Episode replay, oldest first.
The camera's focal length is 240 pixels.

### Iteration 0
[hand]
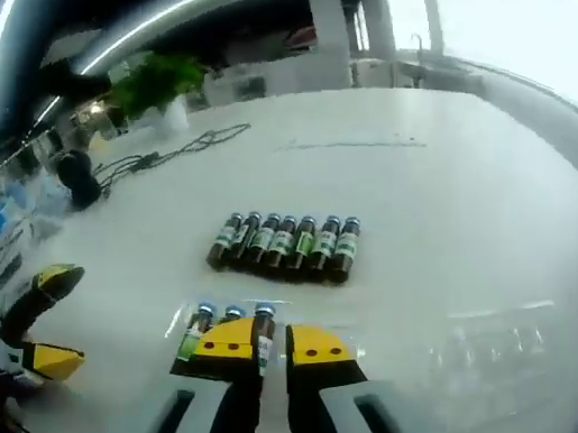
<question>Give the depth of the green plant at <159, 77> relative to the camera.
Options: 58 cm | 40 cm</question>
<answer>58 cm</answer>
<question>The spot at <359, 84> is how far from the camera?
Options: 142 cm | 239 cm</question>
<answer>239 cm</answer>
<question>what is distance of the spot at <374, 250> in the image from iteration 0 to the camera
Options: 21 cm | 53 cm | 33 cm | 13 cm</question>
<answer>21 cm</answer>

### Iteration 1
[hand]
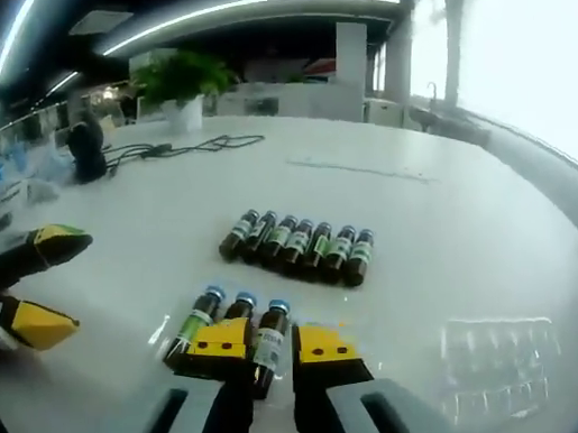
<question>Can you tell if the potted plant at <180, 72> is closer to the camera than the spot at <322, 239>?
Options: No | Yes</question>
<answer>No</answer>
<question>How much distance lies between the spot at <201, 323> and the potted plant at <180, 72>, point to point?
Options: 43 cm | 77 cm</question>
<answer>77 cm</answer>
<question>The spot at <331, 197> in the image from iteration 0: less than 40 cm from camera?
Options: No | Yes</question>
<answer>Yes</answer>
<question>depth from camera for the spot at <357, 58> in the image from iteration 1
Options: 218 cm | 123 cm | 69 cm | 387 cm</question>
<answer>387 cm</answer>

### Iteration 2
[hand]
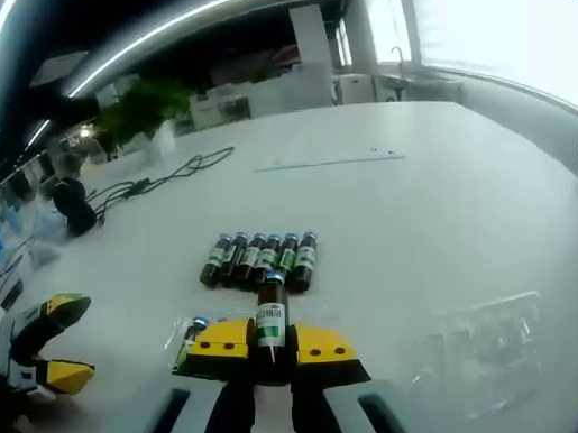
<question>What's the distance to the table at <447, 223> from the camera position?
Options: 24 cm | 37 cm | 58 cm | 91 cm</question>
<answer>24 cm</answer>
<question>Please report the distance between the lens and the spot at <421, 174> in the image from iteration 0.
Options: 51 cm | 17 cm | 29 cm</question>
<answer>29 cm</answer>

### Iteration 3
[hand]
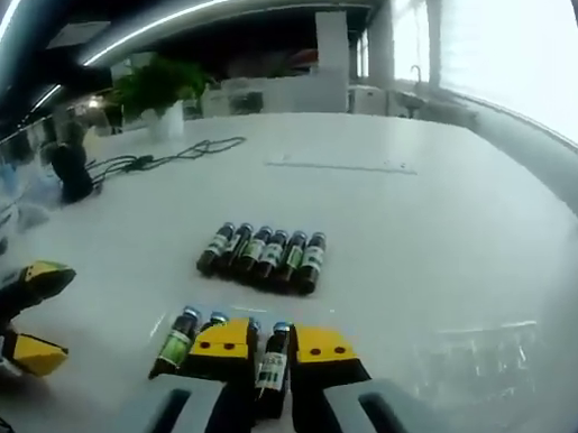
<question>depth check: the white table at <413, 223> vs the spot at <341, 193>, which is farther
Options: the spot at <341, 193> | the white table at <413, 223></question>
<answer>the spot at <341, 193></answer>
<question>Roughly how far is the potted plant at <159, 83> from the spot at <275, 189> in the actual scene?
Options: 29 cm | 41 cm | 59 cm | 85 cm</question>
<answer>59 cm</answer>
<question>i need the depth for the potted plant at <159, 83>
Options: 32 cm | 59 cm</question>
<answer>59 cm</answer>
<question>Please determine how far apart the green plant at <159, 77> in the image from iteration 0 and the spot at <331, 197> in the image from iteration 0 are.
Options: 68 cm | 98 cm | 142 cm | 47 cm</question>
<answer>68 cm</answer>
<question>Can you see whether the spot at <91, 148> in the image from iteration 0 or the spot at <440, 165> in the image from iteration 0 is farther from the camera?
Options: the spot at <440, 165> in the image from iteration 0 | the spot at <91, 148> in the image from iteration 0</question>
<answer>the spot at <91, 148> in the image from iteration 0</answer>
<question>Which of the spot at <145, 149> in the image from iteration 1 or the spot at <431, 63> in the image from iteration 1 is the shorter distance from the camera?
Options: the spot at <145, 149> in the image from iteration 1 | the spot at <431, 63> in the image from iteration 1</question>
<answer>the spot at <145, 149> in the image from iteration 1</answer>
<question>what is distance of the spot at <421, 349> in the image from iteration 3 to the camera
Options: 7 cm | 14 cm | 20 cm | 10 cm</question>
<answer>14 cm</answer>
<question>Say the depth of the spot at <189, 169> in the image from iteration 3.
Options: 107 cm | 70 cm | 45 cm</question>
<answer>45 cm</answer>
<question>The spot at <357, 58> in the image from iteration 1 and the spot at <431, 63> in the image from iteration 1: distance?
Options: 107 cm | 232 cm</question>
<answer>232 cm</answer>
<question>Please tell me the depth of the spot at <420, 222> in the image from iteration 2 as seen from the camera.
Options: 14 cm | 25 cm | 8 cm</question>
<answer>25 cm</answer>
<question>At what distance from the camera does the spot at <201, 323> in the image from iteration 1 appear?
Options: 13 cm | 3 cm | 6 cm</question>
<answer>13 cm</answer>
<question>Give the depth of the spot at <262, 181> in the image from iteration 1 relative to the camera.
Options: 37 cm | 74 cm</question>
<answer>37 cm</answer>
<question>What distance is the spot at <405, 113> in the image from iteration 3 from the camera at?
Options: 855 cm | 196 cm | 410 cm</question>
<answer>196 cm</answer>
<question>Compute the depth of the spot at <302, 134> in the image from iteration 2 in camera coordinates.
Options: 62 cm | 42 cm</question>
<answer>62 cm</answer>
